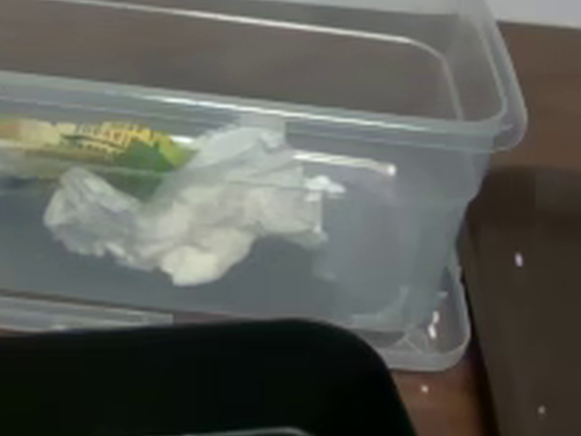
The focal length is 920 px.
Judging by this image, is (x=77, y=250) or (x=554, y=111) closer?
(x=77, y=250)

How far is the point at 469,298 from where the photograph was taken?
370 millimetres

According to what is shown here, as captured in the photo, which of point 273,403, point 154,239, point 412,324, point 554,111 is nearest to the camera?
point 273,403

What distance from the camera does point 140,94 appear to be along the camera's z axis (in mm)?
279

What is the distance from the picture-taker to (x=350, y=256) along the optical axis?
0.328 m

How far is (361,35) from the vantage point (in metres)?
0.405

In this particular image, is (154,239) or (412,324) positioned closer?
(154,239)

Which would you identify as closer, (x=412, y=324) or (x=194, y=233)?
(x=194, y=233)

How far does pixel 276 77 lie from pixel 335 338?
16.1 cm

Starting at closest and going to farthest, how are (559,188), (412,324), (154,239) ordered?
(154,239)
(412,324)
(559,188)

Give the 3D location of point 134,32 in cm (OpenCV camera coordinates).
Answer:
(-7.0, -8.3, 40.4)

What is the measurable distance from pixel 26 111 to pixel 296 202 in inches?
3.66

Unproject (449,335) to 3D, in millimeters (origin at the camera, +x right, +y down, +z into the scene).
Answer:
(59, 44, 359)

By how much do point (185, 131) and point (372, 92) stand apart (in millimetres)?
159

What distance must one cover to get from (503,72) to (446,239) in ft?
0.198

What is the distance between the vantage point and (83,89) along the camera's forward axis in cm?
27.7

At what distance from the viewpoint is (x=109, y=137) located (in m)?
0.292

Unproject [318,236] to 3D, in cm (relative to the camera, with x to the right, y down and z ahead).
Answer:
(0.9, 0.6, 32.2)

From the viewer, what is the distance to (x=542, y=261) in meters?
0.407

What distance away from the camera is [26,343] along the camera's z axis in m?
0.281

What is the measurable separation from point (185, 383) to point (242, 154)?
76 millimetres

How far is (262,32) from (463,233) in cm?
12.3

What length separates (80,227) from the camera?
32.7 centimetres
